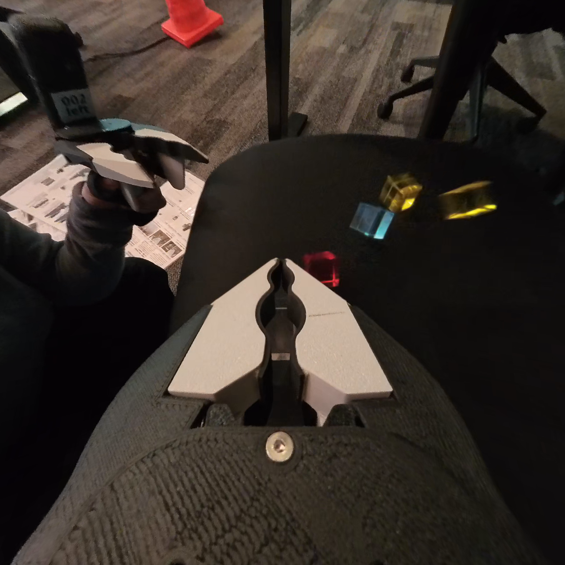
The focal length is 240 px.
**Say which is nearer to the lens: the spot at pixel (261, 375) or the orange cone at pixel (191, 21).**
The spot at pixel (261, 375) is nearer the lens.

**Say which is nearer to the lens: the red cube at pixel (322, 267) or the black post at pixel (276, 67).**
The red cube is nearer the lens.

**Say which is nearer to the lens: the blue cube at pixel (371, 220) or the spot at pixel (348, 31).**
The blue cube at pixel (371, 220) is nearer the lens.

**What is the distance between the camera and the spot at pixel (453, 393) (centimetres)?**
About 18.1 centimetres from the camera.

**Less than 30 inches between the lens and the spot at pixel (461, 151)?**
Yes.

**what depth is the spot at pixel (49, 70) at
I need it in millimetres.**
It's roughly 225 millimetres from the lens.

